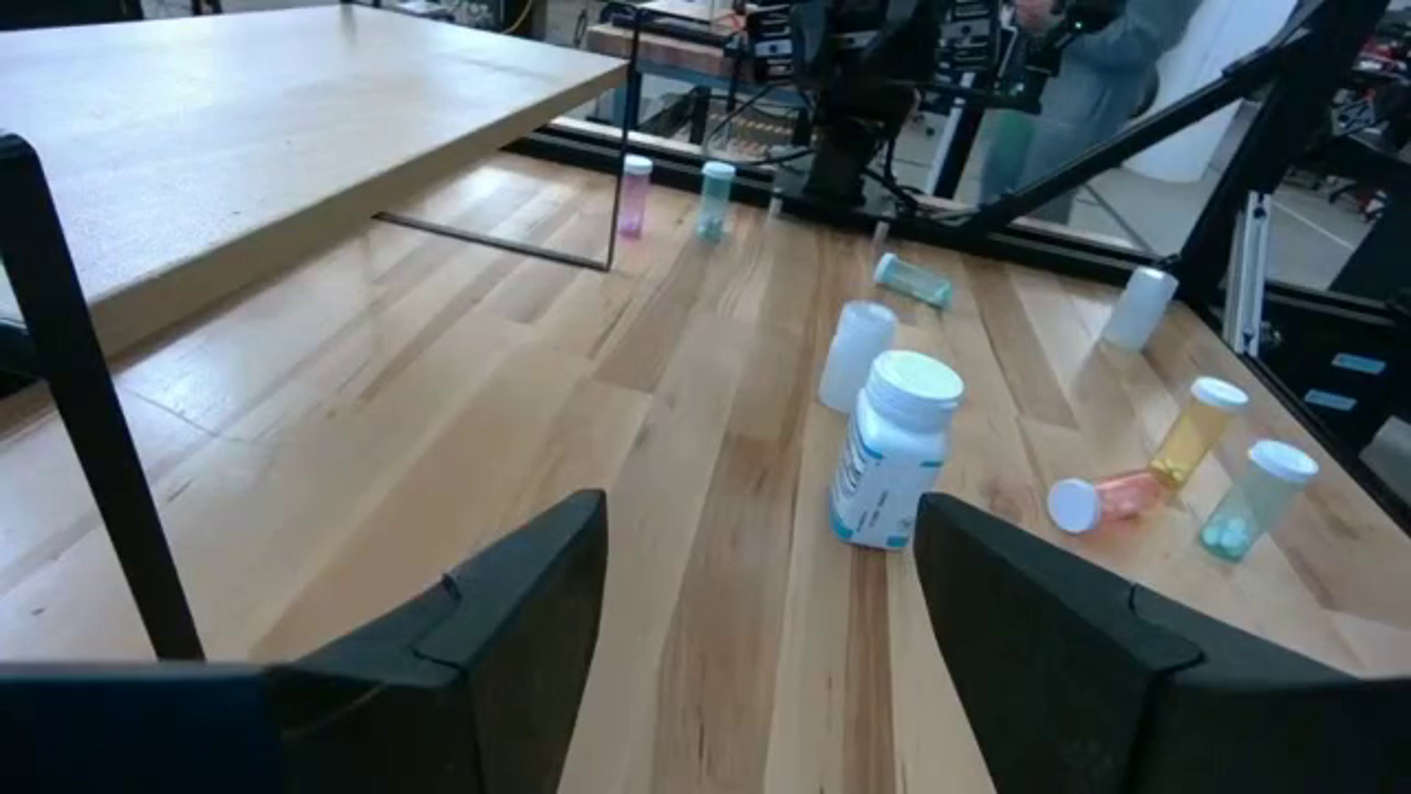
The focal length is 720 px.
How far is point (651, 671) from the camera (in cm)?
26.2
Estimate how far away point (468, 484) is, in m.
0.325
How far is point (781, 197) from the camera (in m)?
0.708
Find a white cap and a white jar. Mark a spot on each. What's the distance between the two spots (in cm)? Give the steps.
White cap: pixel (1282, 459), depth: about 34.2 cm
White jar: pixel (909, 400), depth: about 29.3 cm
Gap across the image: about 19.7 cm
Depth gap = 34.2 - 29.3 = 4.9 cm
Distance = sqrt(gap across the image^2 + depth gap^2) = sqrt(19.7^2 + 4.9^2) = 20.3 cm
